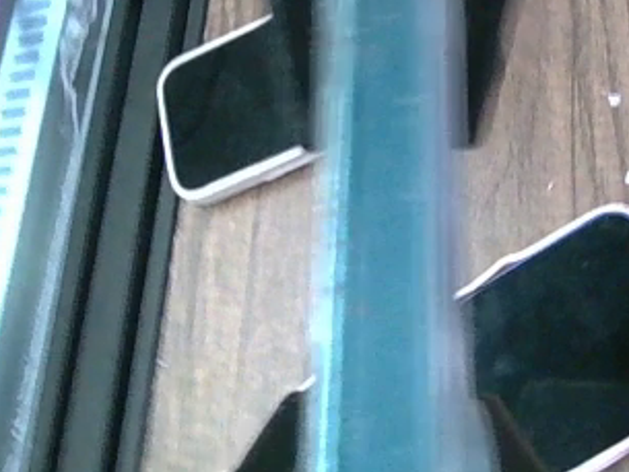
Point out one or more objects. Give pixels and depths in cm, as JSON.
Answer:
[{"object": "white case", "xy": [229, 108], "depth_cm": 36.7}, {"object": "pink case", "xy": [599, 341], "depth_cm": 27.1}]

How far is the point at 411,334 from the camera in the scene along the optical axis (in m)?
0.065

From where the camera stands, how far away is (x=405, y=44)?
2.75 inches

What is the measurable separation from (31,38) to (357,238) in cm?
42.9

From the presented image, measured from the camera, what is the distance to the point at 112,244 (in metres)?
0.385

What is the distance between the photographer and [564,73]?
31.4 centimetres

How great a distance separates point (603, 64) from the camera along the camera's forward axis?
308mm

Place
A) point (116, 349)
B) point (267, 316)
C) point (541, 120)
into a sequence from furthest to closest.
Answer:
1. point (116, 349)
2. point (267, 316)
3. point (541, 120)

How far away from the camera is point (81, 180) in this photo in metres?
0.405

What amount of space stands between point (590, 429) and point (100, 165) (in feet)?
0.847

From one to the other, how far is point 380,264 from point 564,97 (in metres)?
0.268

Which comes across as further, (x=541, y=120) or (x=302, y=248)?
(x=302, y=248)

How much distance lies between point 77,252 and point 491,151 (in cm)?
20.0

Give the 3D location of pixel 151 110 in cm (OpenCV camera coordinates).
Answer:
(-7.9, -6.2, 39.9)

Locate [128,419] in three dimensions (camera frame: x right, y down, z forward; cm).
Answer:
(-7.7, 7.6, 35.7)

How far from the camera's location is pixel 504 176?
313 mm

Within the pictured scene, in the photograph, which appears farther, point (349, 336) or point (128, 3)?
point (128, 3)

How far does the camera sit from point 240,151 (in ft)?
1.172
